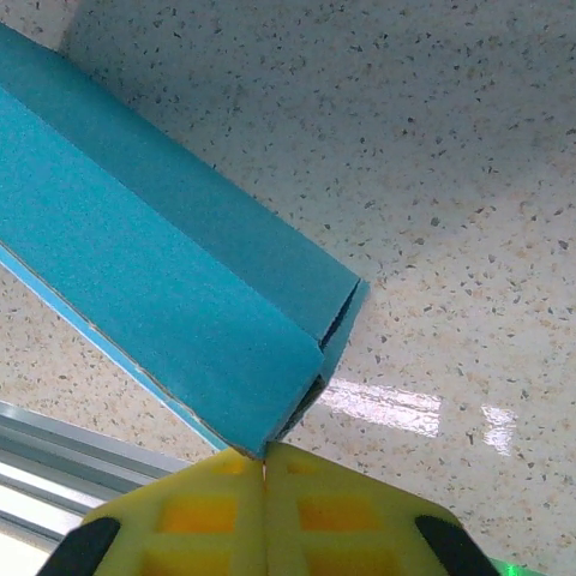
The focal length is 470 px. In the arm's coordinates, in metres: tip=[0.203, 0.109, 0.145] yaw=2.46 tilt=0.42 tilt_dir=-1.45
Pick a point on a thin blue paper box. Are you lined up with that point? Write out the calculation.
Thin blue paper box: at (199, 291)
Spot straight below the gripper: (353, 318)
Gap right in the image ≈ -0.017 m
Gap up in the image ≈ 0.032 m
Image right, in the arm's axes = (cos(yaw), sin(yaw)) = (cos(2.46), sin(2.46)) = (-0.777, 0.630)
Image up, in the arm's axes = (-sin(yaw), cos(yaw)) = (-0.630, -0.777)
Move = gap right × image right + gap up × image up = -0.017 × (-0.777, 0.630) + 0.032 × (-0.630, -0.777) = (-0.007, -0.036) m
New position = tip + move = (0.203, 0.109) + (-0.007, -0.036) = (0.196, 0.073) m
Length of the move = √((-0.007)² + (-0.036)²) = 0.037 m
Lined up (within 0.02 m)? 0.037 ≥ 0.02, so no
